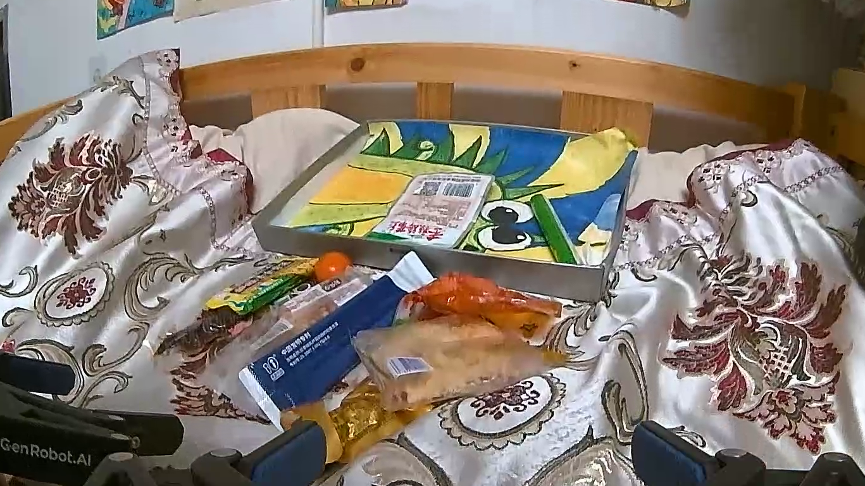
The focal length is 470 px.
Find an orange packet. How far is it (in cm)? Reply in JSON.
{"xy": [474, 299], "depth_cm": 32.0}
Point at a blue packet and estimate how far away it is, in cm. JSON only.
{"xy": [331, 347], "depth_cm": 30.6}
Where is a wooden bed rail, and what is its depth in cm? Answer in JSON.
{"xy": [474, 65], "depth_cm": 55.0}
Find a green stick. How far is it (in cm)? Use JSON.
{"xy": [556, 230], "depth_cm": 41.6}
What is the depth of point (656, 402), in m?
0.251
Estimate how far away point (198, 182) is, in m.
0.478
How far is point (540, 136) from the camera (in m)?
0.545
